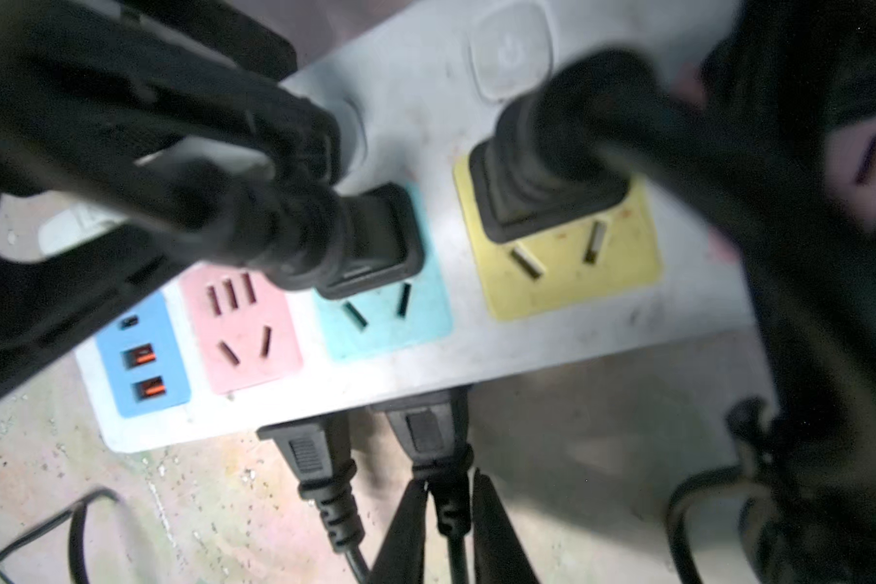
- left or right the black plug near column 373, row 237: left
